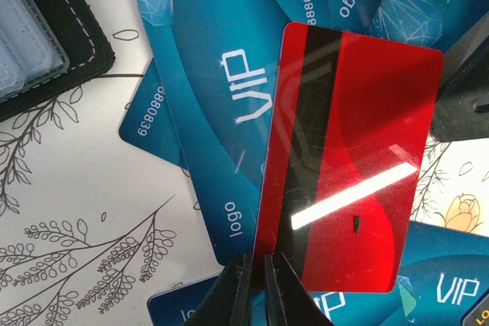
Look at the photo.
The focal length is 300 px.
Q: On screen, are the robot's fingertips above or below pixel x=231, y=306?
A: In the photo, the robot's fingertips are above pixel x=231, y=306.
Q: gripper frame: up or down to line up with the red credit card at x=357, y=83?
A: The gripper should go up.
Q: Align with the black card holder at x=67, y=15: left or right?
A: Pretty sure it's left.
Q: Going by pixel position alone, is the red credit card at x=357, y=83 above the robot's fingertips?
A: Yes.
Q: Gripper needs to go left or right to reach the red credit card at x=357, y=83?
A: My answer: right.
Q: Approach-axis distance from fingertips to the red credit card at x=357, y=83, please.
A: Roughly 0.9 in.
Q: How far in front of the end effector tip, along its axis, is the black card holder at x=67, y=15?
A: Something like 0.5 in.
